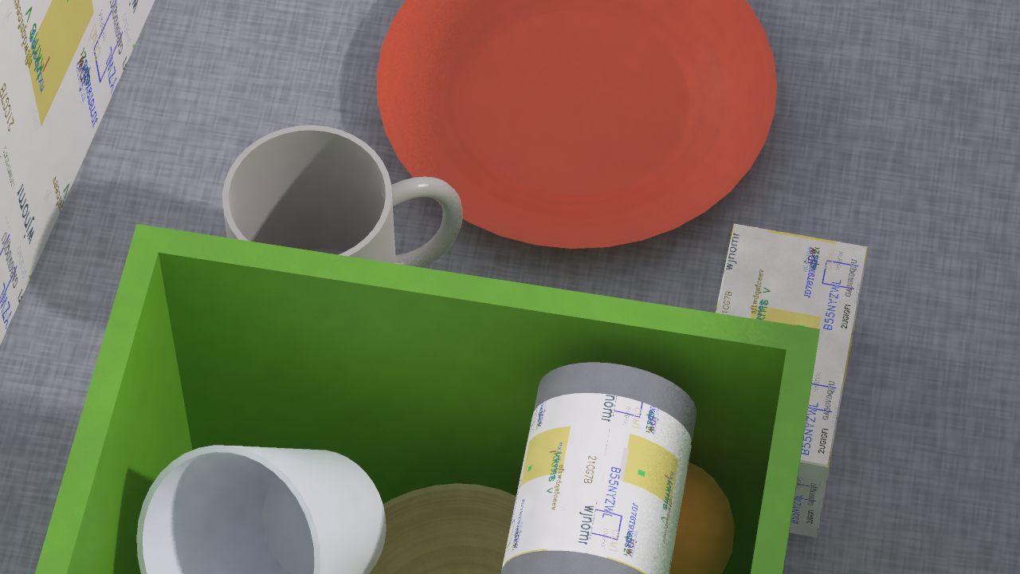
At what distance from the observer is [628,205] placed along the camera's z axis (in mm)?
1676

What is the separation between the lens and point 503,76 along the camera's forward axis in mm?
1726

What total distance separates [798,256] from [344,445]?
243mm

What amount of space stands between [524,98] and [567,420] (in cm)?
37.3

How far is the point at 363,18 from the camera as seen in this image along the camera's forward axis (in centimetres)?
175.1

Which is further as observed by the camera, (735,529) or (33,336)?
(33,336)

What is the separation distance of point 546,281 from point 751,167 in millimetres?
128

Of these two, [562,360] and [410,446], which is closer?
[562,360]

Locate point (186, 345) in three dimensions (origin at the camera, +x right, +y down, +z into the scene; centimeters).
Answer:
(-14.7, 2.7, 147.5)

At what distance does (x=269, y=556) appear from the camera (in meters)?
1.467

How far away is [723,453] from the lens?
57.83 inches

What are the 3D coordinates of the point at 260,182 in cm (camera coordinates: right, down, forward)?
(-12.2, -5.1, 159.9)

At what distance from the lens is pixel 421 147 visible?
168.6 centimetres

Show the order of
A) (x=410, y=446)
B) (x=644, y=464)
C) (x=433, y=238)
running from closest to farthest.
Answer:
(x=644, y=464), (x=410, y=446), (x=433, y=238)

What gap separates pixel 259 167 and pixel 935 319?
1.153 feet

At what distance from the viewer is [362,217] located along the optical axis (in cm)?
162.9

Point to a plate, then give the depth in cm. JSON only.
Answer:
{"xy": [578, 110], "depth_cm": 171.4}

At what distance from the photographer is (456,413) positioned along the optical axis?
1.483 m
